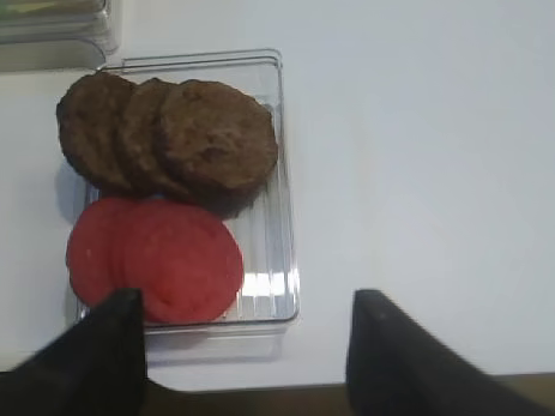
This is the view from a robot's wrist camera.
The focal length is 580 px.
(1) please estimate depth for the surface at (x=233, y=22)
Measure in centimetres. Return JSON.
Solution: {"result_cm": 47.8}
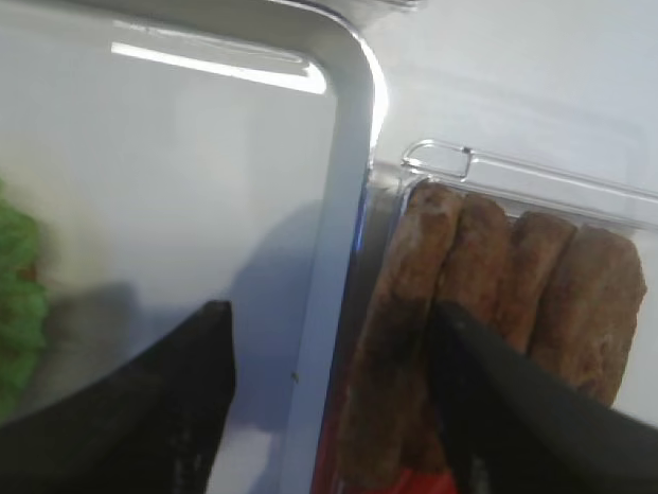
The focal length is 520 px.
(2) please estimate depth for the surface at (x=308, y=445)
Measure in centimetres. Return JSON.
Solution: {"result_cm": 20.1}
